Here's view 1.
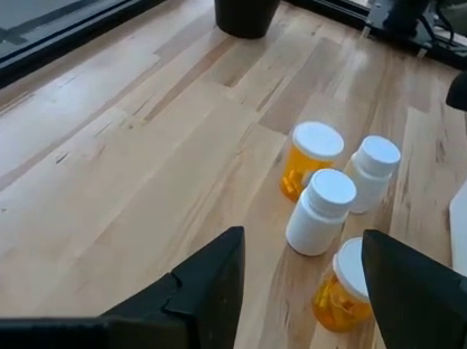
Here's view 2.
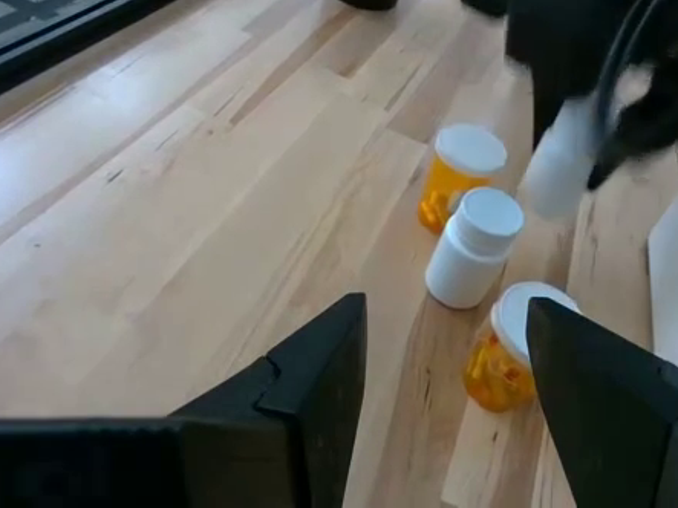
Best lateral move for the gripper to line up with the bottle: right.
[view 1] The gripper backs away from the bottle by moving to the left.
